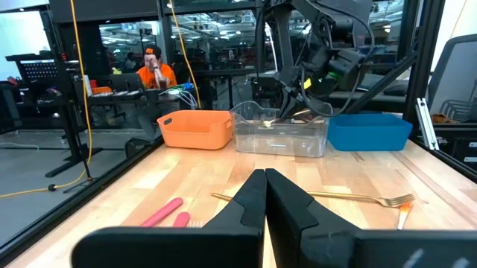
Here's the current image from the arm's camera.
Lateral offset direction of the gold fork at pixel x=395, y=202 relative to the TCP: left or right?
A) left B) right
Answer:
B) right
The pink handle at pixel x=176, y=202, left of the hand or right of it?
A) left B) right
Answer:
A) left
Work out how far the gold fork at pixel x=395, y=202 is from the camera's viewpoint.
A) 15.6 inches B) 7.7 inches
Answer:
A) 15.6 inches
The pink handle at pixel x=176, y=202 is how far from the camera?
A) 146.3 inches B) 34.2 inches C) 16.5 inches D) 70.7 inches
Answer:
C) 16.5 inches
